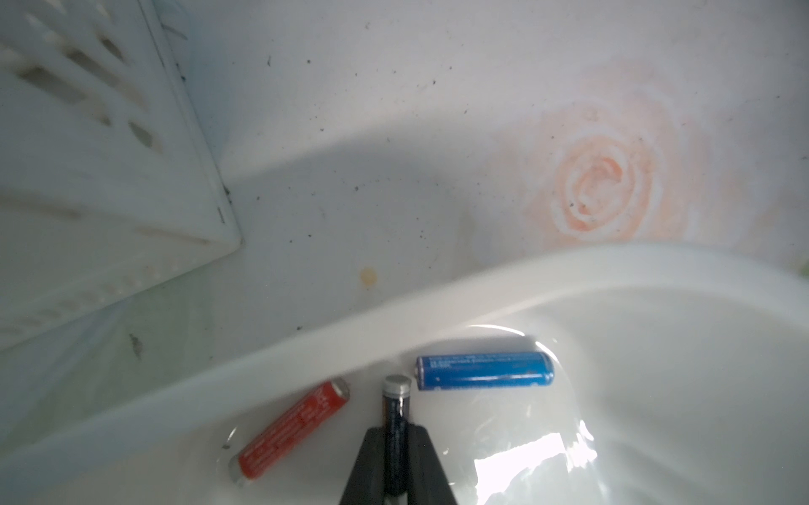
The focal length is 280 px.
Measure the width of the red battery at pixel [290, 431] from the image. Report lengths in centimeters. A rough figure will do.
1 centimeter.
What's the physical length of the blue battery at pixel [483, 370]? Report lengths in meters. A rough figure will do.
0.04 meters.
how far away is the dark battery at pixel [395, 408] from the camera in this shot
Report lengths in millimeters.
88 millimeters.
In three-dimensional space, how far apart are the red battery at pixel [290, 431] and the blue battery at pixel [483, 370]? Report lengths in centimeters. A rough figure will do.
6 centimeters.
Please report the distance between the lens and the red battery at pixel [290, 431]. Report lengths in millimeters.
89 millimeters.
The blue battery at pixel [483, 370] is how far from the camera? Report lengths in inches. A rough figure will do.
3 inches.
